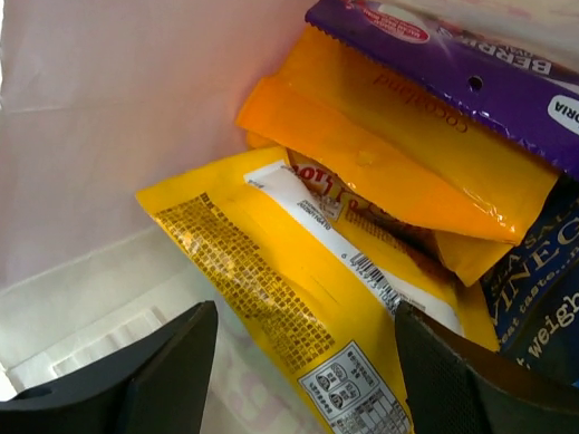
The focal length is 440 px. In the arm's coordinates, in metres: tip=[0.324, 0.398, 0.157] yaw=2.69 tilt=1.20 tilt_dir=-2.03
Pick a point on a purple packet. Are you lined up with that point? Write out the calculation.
Purple packet: at (578, 121)
Spot straight below the gripper: (301, 295)
Error right in the picture ≈ 0.086 m
Error up in the picture ≈ 0.049 m
Picture right, in the arm's axes = (cos(yaw), sin(yaw)) = (cos(2.69), sin(2.69)) = (-0.900, 0.436)
Picture up, in the arm's axes = (-sin(yaw), cos(yaw)) = (-0.436, -0.900)
Move = error right × picture right + error up × picture up = 0.086 × (-0.900, 0.436) + 0.049 × (-0.436, -0.900) = (-0.099, -0.007) m
Goal = tip + move = (0.324, 0.398) + (-0.099, -0.007) = (0.225, 0.391) m
Distance to move = √((-0.099)² + (-0.007)²) = 0.099 m
Lined up (within 0.02 m)? 0.099 ≥ 0.02, so no
